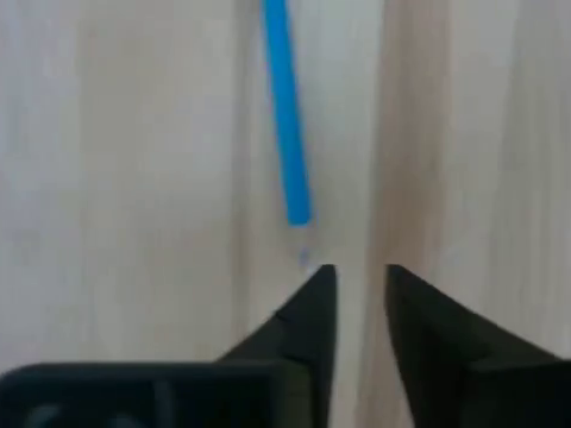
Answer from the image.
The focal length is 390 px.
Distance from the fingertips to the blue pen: 4 cm.
